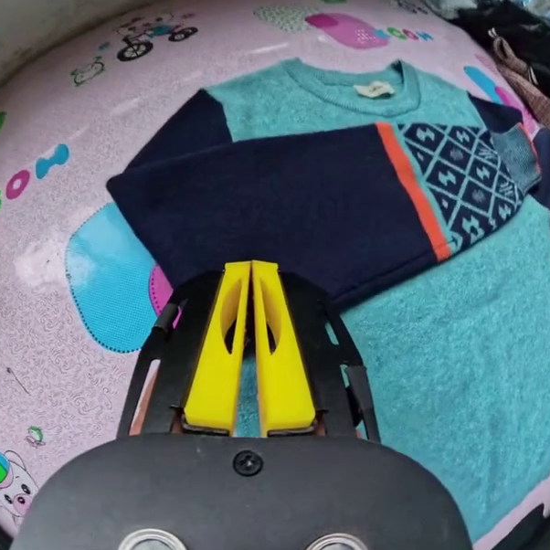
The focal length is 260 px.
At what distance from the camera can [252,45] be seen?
283 mm

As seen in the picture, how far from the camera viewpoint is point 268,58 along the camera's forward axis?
0.278 meters

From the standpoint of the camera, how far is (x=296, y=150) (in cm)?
22.6

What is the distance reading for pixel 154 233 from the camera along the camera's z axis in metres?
0.192

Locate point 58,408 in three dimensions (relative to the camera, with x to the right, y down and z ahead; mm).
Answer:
(-191, 125, 160)

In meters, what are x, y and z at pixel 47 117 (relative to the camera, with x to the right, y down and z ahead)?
(-0.305, -0.220, 0.222)

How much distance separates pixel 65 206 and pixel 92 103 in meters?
0.158

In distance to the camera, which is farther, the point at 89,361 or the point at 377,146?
the point at 377,146

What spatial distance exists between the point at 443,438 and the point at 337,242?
8.56 inches

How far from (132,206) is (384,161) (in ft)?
0.802

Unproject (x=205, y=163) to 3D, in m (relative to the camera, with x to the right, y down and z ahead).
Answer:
(-0.059, -0.099, 0.207)

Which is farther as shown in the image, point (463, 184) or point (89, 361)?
point (463, 184)

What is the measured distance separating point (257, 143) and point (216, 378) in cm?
21.2

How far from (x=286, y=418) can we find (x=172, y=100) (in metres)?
0.326

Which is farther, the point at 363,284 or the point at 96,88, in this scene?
the point at 96,88

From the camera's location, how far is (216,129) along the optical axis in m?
0.219

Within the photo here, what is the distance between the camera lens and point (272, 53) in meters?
0.282

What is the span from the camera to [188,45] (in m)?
0.273

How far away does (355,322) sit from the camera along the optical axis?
20.2cm

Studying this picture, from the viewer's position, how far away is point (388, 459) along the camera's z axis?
0.050 metres

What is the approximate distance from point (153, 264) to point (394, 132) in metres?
0.287
